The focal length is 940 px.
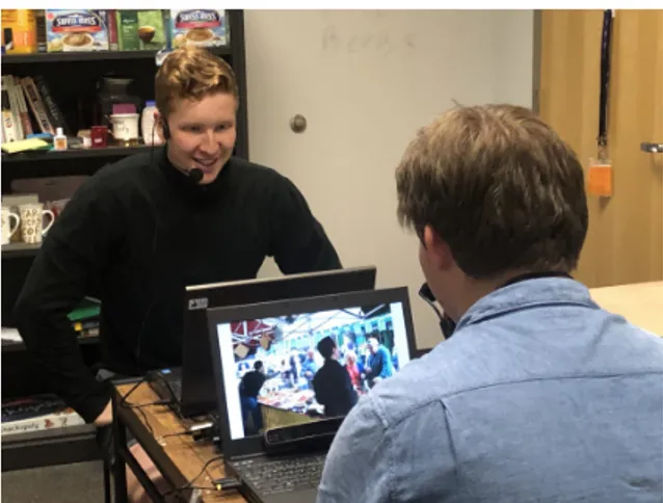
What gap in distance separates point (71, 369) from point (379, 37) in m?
2.08

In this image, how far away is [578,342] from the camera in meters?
0.89

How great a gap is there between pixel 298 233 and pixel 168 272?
337 millimetres

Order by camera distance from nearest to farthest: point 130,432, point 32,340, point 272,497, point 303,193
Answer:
point 272,497
point 130,432
point 32,340
point 303,193

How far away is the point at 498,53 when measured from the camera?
391cm

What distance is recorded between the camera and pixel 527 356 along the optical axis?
2.87ft

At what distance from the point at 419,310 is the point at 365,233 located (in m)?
0.41

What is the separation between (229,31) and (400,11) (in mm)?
801

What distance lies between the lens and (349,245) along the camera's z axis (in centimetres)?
387

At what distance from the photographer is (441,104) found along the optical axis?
153 inches

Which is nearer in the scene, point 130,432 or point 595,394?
point 595,394

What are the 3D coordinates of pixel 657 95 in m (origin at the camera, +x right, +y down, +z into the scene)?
(1.06, -0.51, 3.06)

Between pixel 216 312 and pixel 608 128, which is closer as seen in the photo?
pixel 216 312

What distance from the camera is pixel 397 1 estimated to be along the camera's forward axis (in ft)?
12.3

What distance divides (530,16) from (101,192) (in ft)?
7.12

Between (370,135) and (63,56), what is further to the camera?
(370,135)

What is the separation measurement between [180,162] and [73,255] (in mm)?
328

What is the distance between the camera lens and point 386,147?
3.84m

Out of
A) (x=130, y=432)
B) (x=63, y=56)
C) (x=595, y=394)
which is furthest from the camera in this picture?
(x=63, y=56)

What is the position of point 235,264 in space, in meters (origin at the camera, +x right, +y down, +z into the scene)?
(-0.23, 0.03, 2.28)

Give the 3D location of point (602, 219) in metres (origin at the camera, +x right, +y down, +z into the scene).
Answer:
(0.97, -0.11, 3.36)

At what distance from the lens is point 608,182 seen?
10.6 feet

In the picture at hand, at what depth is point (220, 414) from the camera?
4.97 ft
